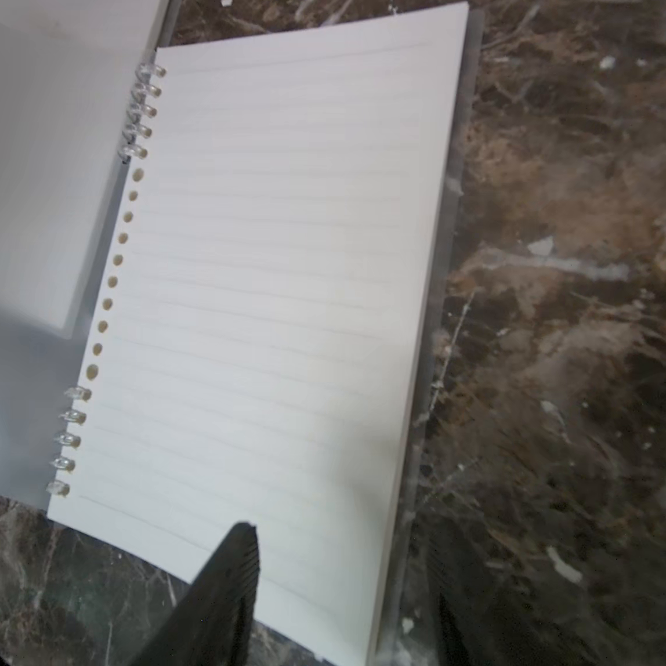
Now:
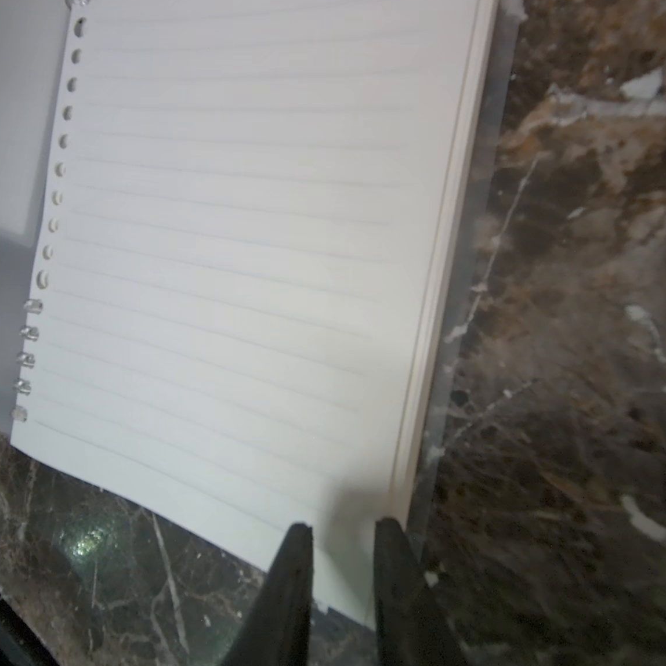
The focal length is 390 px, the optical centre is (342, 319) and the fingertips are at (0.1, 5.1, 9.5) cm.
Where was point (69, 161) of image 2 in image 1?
[121, 275]
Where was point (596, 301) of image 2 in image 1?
[520, 397]
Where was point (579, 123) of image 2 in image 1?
[501, 269]
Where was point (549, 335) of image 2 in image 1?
[489, 421]
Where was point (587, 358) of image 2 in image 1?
[516, 439]
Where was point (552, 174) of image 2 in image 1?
[485, 303]
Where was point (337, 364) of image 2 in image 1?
[333, 446]
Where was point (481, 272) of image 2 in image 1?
[438, 372]
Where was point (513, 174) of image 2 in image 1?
[458, 301]
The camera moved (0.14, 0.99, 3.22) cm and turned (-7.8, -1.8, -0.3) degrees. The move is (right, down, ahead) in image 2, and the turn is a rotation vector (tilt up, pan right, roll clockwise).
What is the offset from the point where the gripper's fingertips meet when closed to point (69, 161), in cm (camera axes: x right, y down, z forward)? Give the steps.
Match in image 1: (121, 275)
Lens distortion: small, but non-square pixels can throw off triangulation
Estimated depth ~ 14.9 cm
Right of the camera ~ -10.5 cm
Down from the camera ~ -5.6 cm
From the fingertips = (right, down, depth) - fingertips = (-10.5, -5.6, 14.9) - (0.1, 5.1, 9.5) = (-10.6, -10.7, 5.4) cm
Between the fingers? no
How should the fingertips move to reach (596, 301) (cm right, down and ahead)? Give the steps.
Match in image 1: (520, 397)
Lens distortion: small
Without the rotation = (520, 397) rotated by (7.8, 1.8, 0.3) degrees = (531, 345)
Disparity in x = 531 - 596 = -65 px
Pixels from centre = 531 - 342 = 189 px
Depth = (focal length * move right - pixels from centre * move ahead) / disparity = (390 * 0.14 - 189 * 3.22) / (-65) = (54.6 - 608.58) / (-65) = -553.98 / (-65) = 8.5 cm
Right of the camera = (x - centre x) * depth / focal length = (596 - 342) * 8.5 / 390 = 5.5 cm
Down from the camera = (y - centre y) * depth / focal length = (301 - 319) * 8.5 / 390 = -0.4 cm
From the fingertips = (right, down, depth) - fingertips = (5.5, -0.4, 8.5) - (0.1, 5.1, 9.5) = (5.4, -5.5, -1.0) cm
Between the fingers? no
